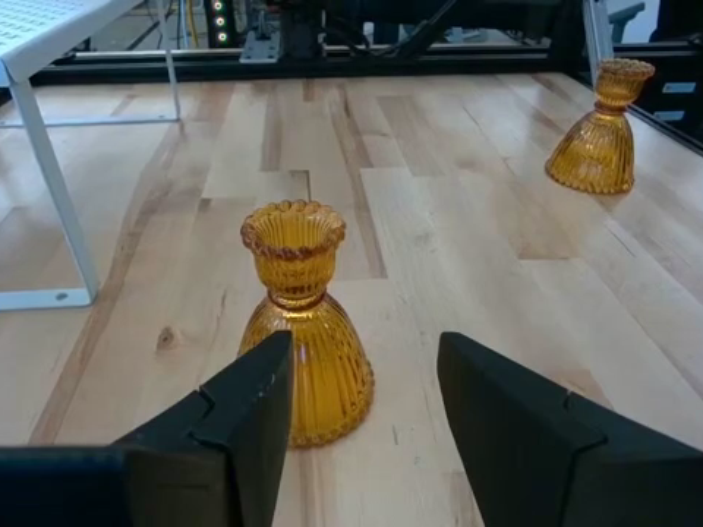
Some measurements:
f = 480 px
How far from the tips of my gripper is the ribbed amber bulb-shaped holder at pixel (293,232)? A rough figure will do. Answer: 8 cm
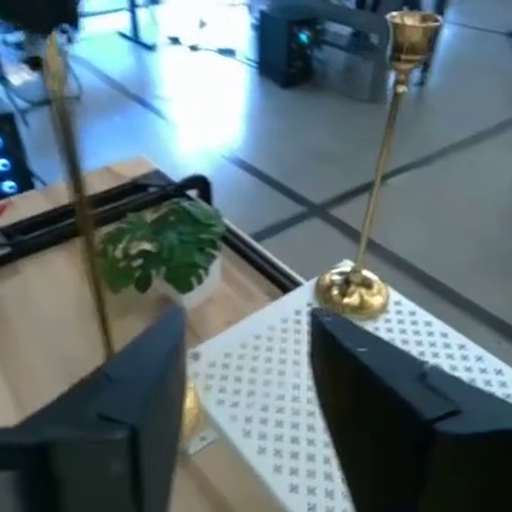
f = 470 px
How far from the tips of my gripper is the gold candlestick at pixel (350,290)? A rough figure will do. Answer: 34 cm
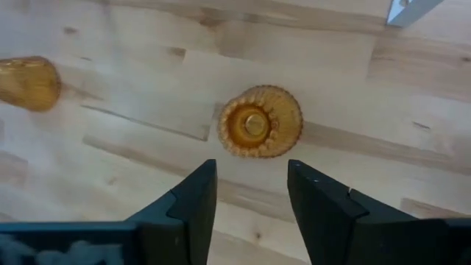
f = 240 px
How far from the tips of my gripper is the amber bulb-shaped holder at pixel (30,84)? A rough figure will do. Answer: 30 cm
